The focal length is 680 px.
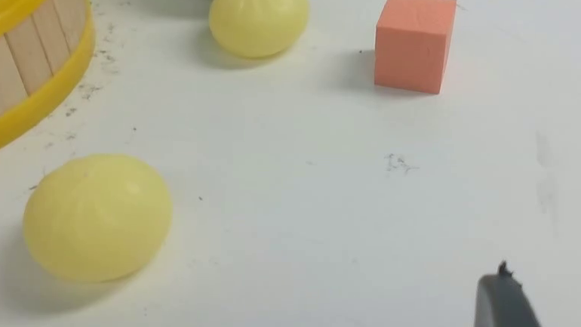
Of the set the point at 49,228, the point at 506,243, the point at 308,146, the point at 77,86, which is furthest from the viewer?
the point at 77,86

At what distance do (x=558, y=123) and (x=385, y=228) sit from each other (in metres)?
0.11

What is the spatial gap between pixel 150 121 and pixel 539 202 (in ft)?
0.61

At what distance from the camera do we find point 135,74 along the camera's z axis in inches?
14.48

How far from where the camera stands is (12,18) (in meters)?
0.31

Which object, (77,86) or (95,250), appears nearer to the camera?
(95,250)

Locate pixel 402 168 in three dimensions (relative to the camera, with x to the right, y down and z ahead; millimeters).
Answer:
(50, 2, 305)

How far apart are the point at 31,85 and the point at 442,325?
21.9 centimetres

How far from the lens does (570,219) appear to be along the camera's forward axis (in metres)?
0.28

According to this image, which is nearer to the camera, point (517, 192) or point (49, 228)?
point (49, 228)

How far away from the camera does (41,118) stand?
34.2cm

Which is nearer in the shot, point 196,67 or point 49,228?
point 49,228

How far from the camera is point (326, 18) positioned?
395 mm

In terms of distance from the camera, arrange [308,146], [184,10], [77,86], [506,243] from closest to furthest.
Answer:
[506,243] → [308,146] → [77,86] → [184,10]

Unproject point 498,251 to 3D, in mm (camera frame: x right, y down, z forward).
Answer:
(82, 35, 269)

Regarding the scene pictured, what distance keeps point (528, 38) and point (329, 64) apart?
0.11 meters

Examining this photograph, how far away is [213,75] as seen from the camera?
1.190ft

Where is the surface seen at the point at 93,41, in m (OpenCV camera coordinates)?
(-0.110, -0.068, 0.386)

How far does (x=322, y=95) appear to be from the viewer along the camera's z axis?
0.35 meters

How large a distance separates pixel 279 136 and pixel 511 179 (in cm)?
10.8

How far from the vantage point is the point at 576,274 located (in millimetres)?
259

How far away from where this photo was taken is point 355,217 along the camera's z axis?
286 mm

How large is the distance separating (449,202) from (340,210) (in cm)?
4.6
